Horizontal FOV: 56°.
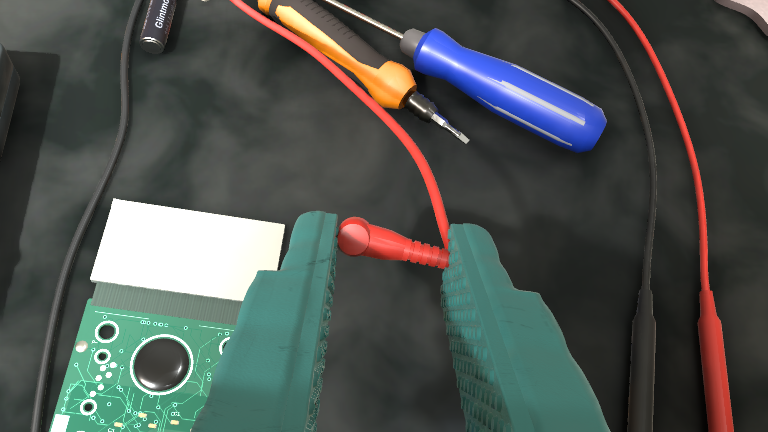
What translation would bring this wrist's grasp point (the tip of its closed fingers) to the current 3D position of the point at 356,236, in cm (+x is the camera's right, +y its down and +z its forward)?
(-0.9, -0.6, -1.3)

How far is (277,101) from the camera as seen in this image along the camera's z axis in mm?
310

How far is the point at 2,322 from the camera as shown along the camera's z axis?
25.5 centimetres

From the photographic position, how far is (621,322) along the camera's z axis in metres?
0.29

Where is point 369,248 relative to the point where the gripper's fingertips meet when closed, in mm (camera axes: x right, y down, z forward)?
(-6, -3, -12)

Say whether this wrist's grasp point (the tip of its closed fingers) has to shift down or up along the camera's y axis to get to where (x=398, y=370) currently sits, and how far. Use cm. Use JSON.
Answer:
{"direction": "down", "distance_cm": 4.5}

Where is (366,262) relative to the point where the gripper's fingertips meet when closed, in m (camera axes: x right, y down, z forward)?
(-0.009, 0.006, 0.076)

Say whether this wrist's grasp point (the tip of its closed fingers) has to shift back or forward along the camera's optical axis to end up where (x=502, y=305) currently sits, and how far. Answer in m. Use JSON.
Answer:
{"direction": "back", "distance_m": 0.056}

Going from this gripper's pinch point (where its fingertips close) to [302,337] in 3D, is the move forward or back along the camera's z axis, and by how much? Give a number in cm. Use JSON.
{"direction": "back", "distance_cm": 7.5}

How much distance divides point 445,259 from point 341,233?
2.9cm

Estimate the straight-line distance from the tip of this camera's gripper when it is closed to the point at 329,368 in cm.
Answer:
7.4

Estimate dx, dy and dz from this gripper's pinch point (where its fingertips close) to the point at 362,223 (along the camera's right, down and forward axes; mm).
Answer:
(-8, -10, -12)

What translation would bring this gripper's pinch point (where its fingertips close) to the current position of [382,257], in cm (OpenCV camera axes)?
(-0.2, -0.1, -1.0)

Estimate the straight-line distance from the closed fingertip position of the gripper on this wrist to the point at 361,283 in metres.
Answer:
0.07

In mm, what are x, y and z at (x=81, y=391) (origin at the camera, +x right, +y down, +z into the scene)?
(-103, 60, 248)

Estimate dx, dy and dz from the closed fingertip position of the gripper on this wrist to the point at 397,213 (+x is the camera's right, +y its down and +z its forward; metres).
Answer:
(0.004, -0.013, 0.087)

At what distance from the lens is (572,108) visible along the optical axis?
301 mm

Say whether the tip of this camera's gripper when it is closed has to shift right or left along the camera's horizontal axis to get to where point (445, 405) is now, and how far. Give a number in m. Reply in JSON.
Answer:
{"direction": "right", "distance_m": 0.020}
